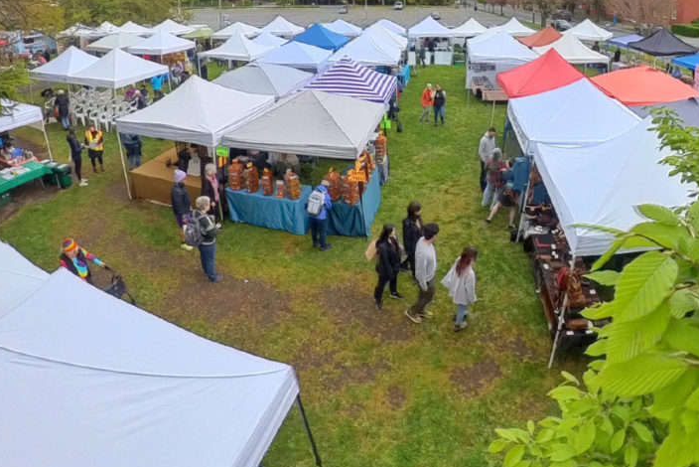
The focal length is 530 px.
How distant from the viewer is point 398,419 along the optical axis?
5.82m

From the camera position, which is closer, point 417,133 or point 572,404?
point 572,404

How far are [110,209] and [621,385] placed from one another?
11284 millimetres

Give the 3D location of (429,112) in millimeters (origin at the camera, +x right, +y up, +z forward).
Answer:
(2580, 3893, 16842)

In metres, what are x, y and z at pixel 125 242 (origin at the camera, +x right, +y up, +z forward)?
(-3.91, -0.15, 9.73)

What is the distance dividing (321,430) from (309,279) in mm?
2996

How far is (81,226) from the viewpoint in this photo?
10.4 metres

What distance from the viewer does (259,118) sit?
986 cm

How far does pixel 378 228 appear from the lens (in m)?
9.91

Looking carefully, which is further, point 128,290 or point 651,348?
point 128,290

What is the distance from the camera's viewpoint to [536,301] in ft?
24.9

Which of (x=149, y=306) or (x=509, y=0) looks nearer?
(x=149, y=306)

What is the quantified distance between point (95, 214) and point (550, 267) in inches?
337

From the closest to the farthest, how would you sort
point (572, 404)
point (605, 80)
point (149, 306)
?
point (572, 404)
point (149, 306)
point (605, 80)

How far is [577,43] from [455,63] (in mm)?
8455

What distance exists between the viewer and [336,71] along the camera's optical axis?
42.6ft

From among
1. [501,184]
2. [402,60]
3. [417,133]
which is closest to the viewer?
[501,184]

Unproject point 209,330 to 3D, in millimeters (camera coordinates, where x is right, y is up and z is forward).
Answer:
(-1856, -1287, 7403)

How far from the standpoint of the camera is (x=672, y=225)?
1295 millimetres

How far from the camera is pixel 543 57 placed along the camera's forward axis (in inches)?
517

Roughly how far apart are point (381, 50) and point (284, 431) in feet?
51.9

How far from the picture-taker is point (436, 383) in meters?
6.29

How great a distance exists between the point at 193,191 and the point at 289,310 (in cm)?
388
